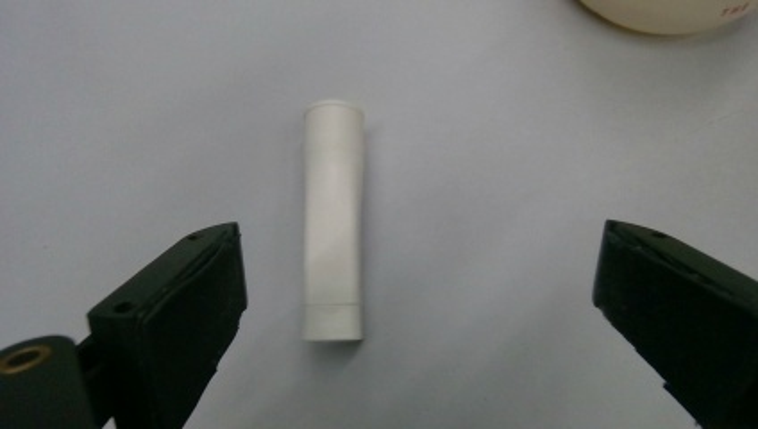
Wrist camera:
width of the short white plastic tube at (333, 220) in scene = 2 cm
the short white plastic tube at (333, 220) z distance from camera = 14 cm
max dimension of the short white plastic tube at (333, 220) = 9 cm
